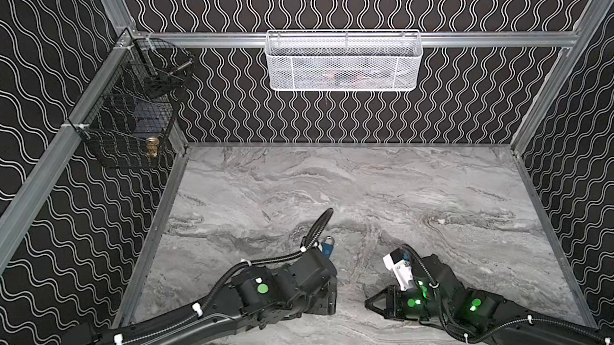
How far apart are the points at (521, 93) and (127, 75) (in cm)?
115.2
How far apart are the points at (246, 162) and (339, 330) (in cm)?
61.4
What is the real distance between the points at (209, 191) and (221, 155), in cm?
15.0
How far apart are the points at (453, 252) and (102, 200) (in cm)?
91.0
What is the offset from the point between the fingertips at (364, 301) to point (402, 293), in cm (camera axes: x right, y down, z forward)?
7.0, -4.1, -7.0
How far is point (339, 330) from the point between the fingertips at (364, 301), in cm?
12.0
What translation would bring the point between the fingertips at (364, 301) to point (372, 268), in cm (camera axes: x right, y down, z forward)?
3.3, -3.7, 15.1
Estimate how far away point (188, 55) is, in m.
0.98
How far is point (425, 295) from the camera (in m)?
0.66
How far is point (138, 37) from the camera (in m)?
0.92
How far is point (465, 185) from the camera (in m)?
1.12
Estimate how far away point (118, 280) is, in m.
0.92
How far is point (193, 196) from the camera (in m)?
1.09
